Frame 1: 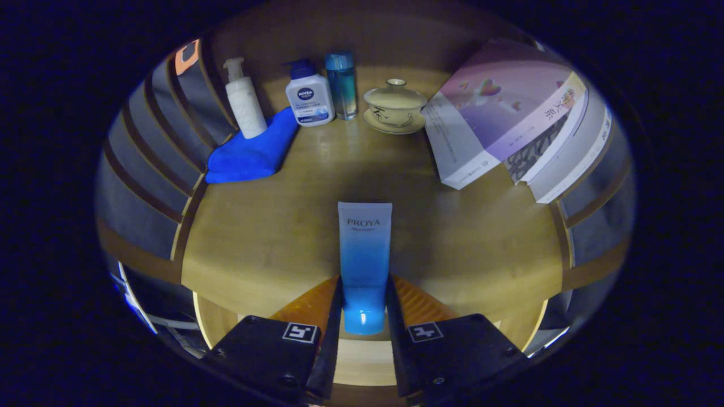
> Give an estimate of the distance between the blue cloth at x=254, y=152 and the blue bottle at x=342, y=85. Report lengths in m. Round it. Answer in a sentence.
From the blue cloth at x=254, y=152 to the blue bottle at x=342, y=85 it is 0.16 m.
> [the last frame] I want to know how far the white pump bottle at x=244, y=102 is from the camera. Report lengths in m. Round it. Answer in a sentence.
The distance from the camera to the white pump bottle at x=244, y=102 is 0.18 m.
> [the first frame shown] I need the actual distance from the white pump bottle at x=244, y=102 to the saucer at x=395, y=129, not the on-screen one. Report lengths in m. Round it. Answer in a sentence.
The estimated distance from the saucer at x=395, y=129 to the white pump bottle at x=244, y=102 is 0.23 m.
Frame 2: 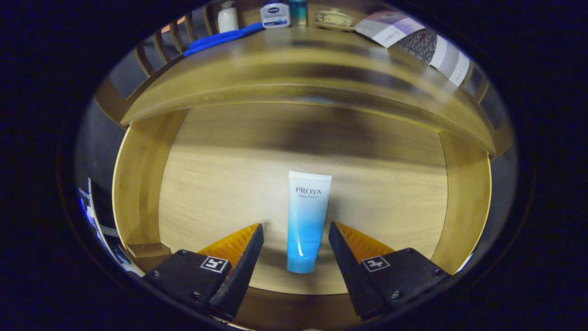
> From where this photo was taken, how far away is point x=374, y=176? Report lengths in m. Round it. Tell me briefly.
In camera coordinates, point x=374, y=176 has a depth of 0.16 m.
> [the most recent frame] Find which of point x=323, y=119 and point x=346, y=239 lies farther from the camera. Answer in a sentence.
Comparing how far point x=323, y=119 and point x=346, y=239 are from the camera, the farther is point x=323, y=119.
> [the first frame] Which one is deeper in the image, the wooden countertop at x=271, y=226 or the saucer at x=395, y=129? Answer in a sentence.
For the saucer at x=395, y=129 versus the wooden countertop at x=271, y=226, the deeper object is the saucer.
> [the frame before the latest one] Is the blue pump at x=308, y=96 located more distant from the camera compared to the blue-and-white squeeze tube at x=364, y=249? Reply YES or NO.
YES
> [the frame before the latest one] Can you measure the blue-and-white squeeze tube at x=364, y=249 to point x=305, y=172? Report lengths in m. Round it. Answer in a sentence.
The blue-and-white squeeze tube at x=364, y=249 and point x=305, y=172 are 0.14 m apart.
